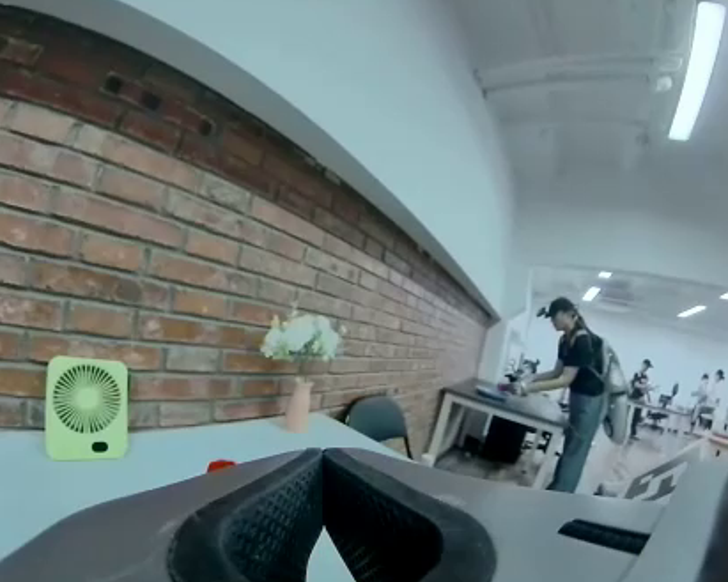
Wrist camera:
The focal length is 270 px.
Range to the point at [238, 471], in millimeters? 76 millimetres
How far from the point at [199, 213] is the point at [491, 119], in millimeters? 2155 millimetres
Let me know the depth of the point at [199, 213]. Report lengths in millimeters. 450 millimetres
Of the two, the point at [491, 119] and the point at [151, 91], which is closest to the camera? the point at [151, 91]
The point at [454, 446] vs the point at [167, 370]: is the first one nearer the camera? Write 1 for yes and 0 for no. 0
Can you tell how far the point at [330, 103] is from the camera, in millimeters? 516 millimetres
